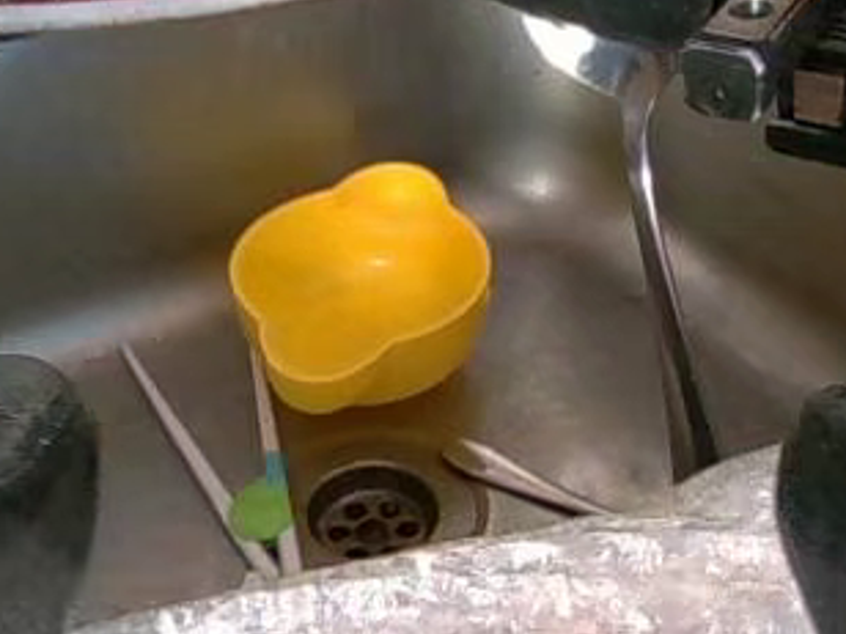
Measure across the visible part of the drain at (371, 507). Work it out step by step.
Physical size: about 5.1 cm
Edge pixels: (310, 523), (435, 492)
Apparent size = sqrt((435 - 310)^2 + (523 - 492)^2) = 129 px
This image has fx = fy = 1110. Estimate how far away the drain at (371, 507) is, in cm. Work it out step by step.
Distance from the camera = focal length * physical size / apparent size = 1110 * 5.1 / 129 = 43.9 cm
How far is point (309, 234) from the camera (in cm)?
48.0
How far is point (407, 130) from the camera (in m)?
0.513
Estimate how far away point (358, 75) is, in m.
0.485
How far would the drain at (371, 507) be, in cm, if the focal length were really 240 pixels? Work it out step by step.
Distance from the camera = focal length * physical size / apparent size = 240 * 5.1 / 129 = 9.5 cm
